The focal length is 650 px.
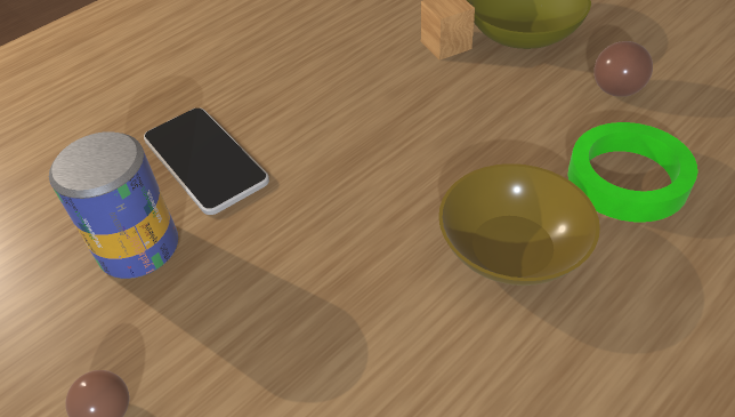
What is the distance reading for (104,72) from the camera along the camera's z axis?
769mm

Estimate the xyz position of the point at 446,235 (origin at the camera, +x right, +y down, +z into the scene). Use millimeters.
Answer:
(63, 22, 517)

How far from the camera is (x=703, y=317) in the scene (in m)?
0.501

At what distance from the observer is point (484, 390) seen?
469 mm

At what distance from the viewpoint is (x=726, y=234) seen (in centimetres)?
55.3

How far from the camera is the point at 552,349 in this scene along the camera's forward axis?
48.8 centimetres

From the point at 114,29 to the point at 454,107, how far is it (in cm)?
46.6

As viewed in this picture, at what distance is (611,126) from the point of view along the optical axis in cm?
61.6

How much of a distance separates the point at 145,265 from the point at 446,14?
41.4cm

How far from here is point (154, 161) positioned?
65.5 centimetres

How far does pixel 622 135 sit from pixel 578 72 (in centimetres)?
12.8

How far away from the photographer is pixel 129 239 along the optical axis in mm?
516

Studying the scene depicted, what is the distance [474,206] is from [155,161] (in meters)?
0.325

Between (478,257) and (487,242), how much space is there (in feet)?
0.061

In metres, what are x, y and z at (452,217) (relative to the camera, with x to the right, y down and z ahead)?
(0.072, 0.008, 0.551)

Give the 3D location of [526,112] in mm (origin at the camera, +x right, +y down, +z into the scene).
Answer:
(163, -98, 673)

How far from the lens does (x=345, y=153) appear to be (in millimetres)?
647
